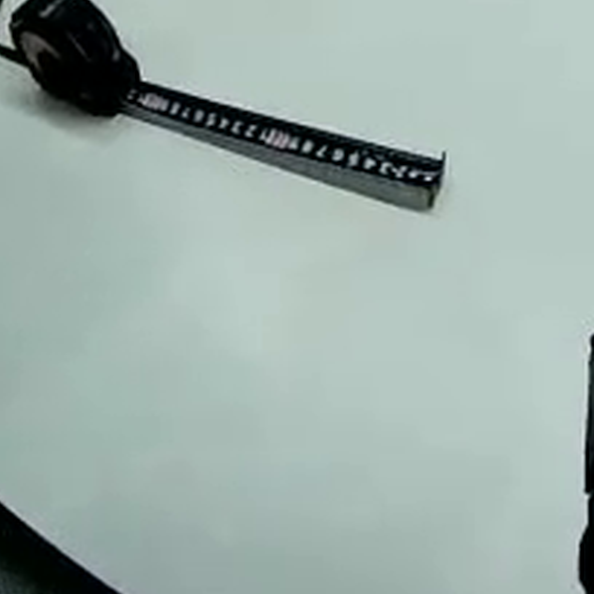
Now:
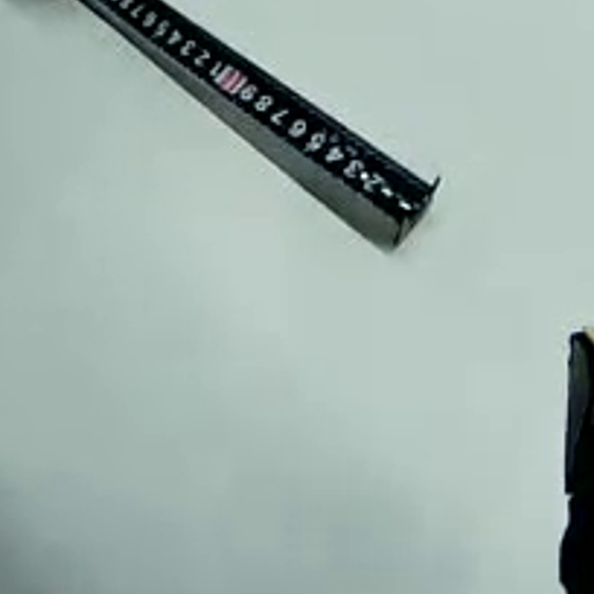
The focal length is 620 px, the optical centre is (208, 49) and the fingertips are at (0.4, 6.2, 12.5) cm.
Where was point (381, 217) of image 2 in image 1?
[416, 192]
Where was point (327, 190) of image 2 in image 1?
[372, 187]
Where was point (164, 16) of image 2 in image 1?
[210, 109]
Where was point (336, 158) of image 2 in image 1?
[371, 165]
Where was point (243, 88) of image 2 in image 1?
[289, 141]
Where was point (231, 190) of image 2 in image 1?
[304, 211]
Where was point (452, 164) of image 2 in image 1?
[449, 148]
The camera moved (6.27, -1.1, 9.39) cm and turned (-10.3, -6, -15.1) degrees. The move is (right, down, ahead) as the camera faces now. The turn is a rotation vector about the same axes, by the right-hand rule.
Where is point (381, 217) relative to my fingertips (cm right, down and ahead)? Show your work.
In image 1: (416, 192)
Lens distortion: too large to triangulate
Estimated depth ≈ 21.7 cm
Right of the camera ≈ 6.4 cm
Down from the camera ≈ 6.2 cm
From the fingertips = (right, down, depth) - fingertips = (6.4, 6.2, 21.7) - (0.4, 6.2, 12.5) = (6.0, 0.0, 9.2) cm
Between the fingers? no
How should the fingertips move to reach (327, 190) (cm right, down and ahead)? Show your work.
In image 1: (372, 187)
Lens distortion: small
With the camera's turn undone = (372, 187) rotated by (10.3, 6, 15.1) degrees = (409, 123)
Shift in x = 409 - 327 = 82 px
Pixels from centre = 409 - 208 = 201 px
Depth = (focal length * move right - pixels from centre * move ahead) / shift = (620 * 6.27 - 201 * 9.39) / 82 = (3887.4 - 1887.39) / 82 = 2000.01 / 82 = 24.4 cm
Right of the camera ≈ 4.8 cm
Down from the camera ≈ 5.7 cm
From the fingertips = (right, down, depth) - fingertips = (4.8, 5.7, 24.4) - (0.4, 6.2, 12.5) = (4.4, -0.5, 11.9) cm
Between the fingers? no
